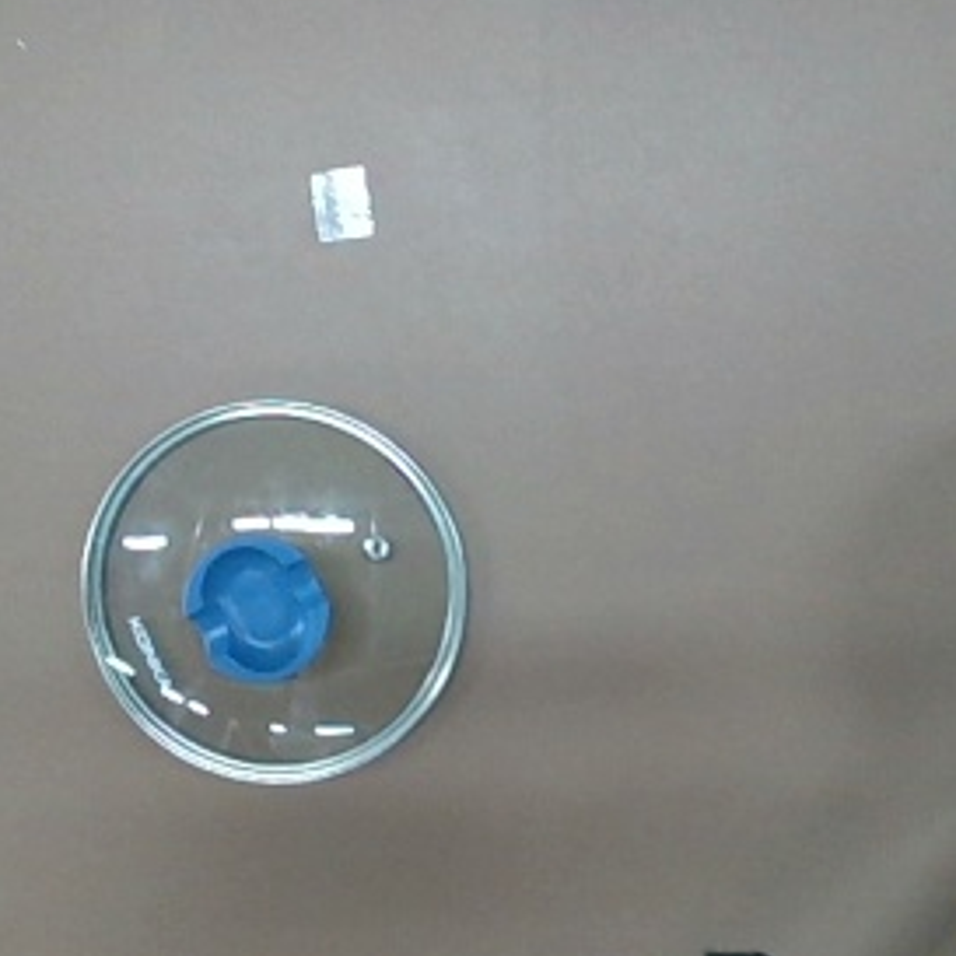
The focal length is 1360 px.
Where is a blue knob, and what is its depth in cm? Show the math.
Pixel: (260, 607)
Edges: (228, 545), (293, 677)
Apparent span = √((293 − 228)² + (677 − 545)²) = 147 px
Physical span ≈ 6.0 cm
Distance = focal length × physical span ÷ apparent span = 1360 × 6.0 ÷ 147 = 55.5 cm
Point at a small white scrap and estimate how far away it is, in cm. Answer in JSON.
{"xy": [337, 194], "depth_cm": 59.5}
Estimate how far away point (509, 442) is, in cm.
59.9
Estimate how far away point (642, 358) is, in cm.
59.3
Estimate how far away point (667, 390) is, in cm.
59.3
